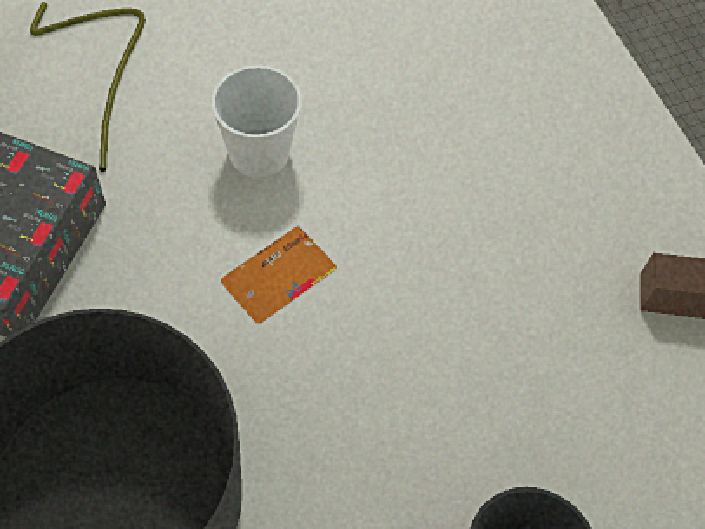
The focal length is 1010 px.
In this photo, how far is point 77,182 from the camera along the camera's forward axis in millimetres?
813

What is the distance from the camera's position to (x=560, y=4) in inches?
39.80

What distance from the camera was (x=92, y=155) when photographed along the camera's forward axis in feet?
2.949

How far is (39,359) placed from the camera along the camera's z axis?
28.53 inches

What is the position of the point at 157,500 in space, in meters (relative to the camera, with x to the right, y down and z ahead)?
(-0.147, 0.177, 0.744)

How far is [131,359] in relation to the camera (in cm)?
76.1

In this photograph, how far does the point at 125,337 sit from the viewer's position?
728 millimetres

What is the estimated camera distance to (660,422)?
2.631 feet

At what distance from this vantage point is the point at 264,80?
0.870 meters

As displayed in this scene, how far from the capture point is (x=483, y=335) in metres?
0.830

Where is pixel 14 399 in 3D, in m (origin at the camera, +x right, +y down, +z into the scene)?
(-0.253, 0.102, 0.737)

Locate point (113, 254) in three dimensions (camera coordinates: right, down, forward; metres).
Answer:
(-0.204, -0.009, 0.850)
